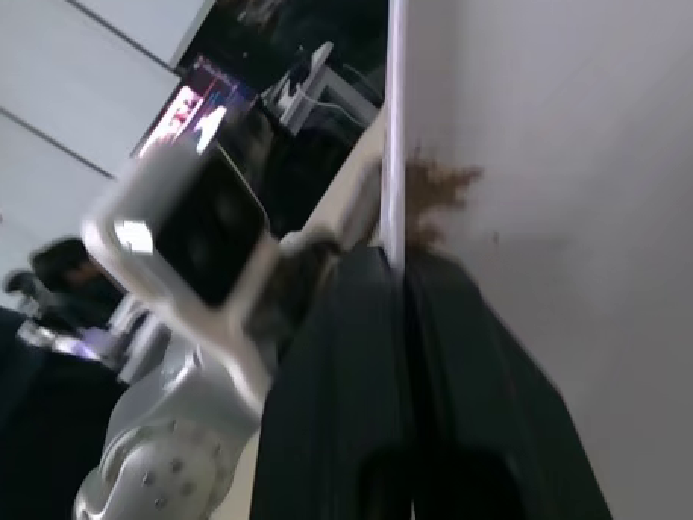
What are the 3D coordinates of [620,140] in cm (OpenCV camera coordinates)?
(5.1, -2.2, 11.0)

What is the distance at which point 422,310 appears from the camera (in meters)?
0.075

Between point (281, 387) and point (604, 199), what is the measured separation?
0.241ft

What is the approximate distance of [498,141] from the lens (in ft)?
0.356

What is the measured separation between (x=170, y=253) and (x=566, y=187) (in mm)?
113

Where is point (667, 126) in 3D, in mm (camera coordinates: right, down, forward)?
(60, -25, 111)

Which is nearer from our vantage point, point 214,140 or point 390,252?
point 390,252

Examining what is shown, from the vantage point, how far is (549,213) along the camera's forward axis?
10.9cm

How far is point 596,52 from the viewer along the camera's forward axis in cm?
10.9

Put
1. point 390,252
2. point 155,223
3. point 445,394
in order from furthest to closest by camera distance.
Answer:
1. point 155,223
2. point 390,252
3. point 445,394

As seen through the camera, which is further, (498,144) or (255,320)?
(255,320)

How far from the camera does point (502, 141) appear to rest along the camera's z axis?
10.9 cm

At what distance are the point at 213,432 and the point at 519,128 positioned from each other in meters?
0.206

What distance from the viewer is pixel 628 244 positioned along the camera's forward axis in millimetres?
110

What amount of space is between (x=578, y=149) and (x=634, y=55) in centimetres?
2.1

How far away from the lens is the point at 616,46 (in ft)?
0.360

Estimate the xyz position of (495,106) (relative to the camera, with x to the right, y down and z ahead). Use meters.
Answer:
(0.027, -0.028, 0.109)

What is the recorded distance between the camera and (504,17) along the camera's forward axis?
10.9 cm

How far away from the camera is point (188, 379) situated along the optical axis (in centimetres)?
24.8

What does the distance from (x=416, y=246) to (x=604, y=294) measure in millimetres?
35

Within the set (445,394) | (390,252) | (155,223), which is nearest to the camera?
(445,394)

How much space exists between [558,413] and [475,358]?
0.41 inches

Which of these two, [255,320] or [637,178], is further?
[255,320]
